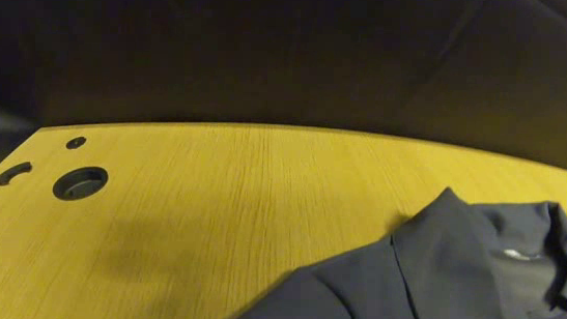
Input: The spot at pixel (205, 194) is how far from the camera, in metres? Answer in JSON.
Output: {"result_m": 0.260}
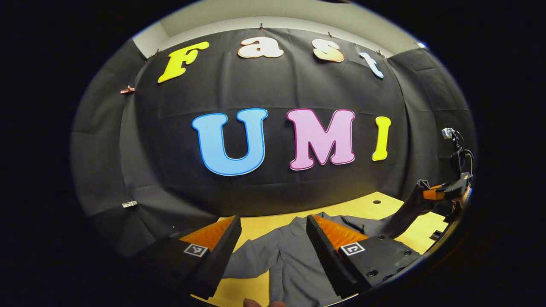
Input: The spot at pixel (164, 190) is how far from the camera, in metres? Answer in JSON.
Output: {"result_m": 0.560}
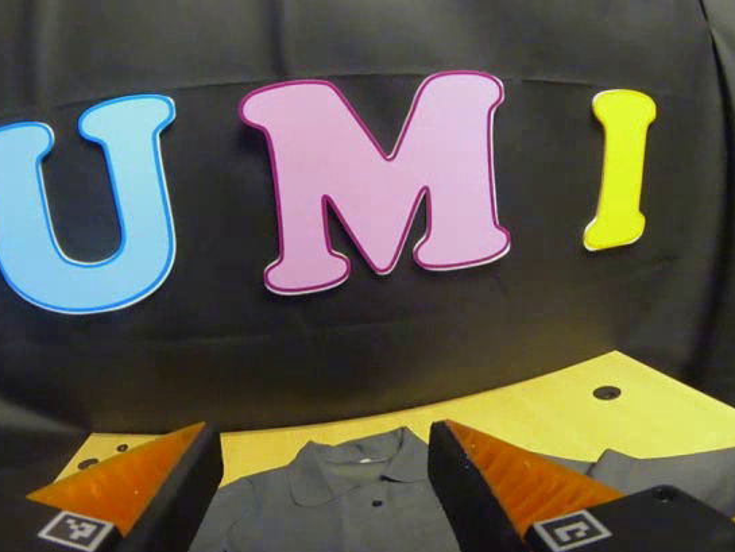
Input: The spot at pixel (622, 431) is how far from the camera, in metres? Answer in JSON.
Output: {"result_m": 0.578}
